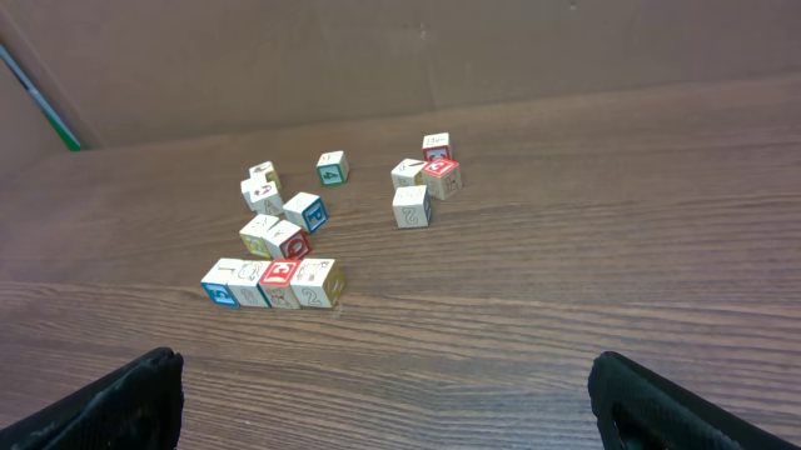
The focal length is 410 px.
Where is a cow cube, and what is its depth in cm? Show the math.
Location: (318, 280)
Opposite edges: (290, 283), (344, 283)
Span in the image = 344 - 290 = 54 px
True span: about 4.6 cm
Depth = focal length * true span / span in the image = 410 * 4.6 / 54 = 34.9 cm
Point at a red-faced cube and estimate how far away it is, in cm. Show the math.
Location: (441, 170)
Opposite edges: (439, 159), (445, 199)
Span in the image = sqrt((445 - 439)^2 + (199 - 159)^2) = 40 px
True span: about 4.3 cm
Depth = focal length * true span / span in the image = 410 * 4.3 / 40 = 44.1 cm
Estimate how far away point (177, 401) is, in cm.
9.3
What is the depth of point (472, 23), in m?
0.532
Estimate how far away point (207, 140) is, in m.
0.744
